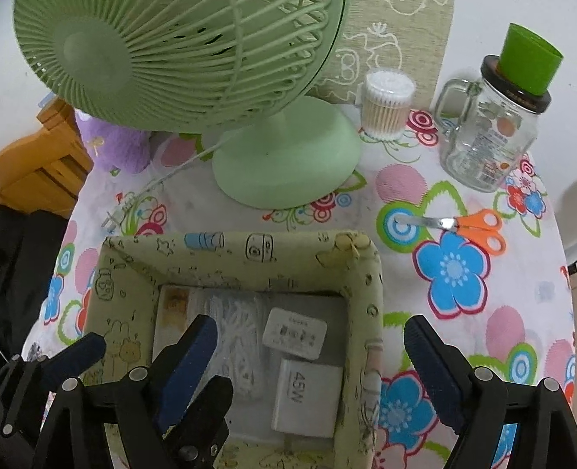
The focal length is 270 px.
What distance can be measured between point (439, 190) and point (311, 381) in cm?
22.8

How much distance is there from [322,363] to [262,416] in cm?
7.0

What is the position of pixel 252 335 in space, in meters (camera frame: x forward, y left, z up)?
(0.193, 0.029, -0.077)

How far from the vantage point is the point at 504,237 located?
0.216m

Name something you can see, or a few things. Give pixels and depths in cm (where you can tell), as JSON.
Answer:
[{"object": "glass jar", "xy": [491, 145]}, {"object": "smaller adapter", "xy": [294, 333], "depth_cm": 16.5}, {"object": "fabric box", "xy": [364, 279], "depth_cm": 13.3}, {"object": "white charger", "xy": [307, 396], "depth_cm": 16.1}]

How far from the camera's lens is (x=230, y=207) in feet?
0.921

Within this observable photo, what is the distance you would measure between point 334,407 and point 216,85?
0.670ft

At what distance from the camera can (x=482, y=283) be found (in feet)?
0.663

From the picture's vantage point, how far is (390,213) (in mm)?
249

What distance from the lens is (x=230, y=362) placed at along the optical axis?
0.616 ft

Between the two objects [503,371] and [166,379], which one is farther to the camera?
[503,371]

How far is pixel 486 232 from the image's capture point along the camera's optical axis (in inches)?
8.75

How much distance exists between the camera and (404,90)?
0.746 ft

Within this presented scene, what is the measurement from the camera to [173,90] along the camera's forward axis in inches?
4.07

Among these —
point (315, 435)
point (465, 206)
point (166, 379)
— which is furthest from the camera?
point (465, 206)

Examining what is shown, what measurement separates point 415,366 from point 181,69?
6.30 inches

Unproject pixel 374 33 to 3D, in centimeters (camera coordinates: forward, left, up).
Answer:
(23.3, -9.2, 23.6)

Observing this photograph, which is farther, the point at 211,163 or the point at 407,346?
the point at 211,163
